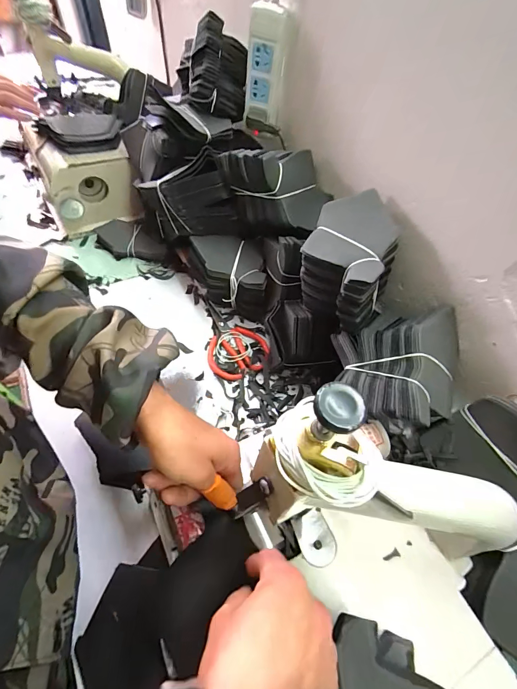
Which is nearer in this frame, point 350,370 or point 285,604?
point 285,604

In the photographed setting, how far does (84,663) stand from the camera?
363 millimetres

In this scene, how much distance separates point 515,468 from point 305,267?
0.335 m

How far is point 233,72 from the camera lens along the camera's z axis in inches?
22.66

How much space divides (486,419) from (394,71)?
17.47 inches

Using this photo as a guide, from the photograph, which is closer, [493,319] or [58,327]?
[58,327]

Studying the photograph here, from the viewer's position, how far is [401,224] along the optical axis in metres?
0.432

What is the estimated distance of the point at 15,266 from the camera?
0.266 metres

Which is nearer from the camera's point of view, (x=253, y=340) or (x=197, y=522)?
(x=197, y=522)

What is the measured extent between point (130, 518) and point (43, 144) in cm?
71.9

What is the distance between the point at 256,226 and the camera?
0.566 metres

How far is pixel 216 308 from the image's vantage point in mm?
651

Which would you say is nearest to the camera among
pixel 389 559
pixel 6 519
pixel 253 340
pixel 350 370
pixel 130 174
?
pixel 6 519

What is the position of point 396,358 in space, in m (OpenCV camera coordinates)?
(0.159, 0.017, 0.384)

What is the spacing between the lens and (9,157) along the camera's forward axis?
33.63 inches

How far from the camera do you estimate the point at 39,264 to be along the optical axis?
0.274 meters

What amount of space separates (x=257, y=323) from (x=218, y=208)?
0.215 meters

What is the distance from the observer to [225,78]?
569 mm

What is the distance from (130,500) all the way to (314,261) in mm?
402

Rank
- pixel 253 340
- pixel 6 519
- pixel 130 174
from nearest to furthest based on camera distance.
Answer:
pixel 6 519, pixel 253 340, pixel 130 174

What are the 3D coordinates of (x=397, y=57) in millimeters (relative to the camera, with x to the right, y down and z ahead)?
(172, -355, 412)

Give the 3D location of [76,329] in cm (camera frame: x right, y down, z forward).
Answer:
(-15.0, -1.3, 27.4)

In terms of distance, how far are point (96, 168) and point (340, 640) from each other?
810 millimetres
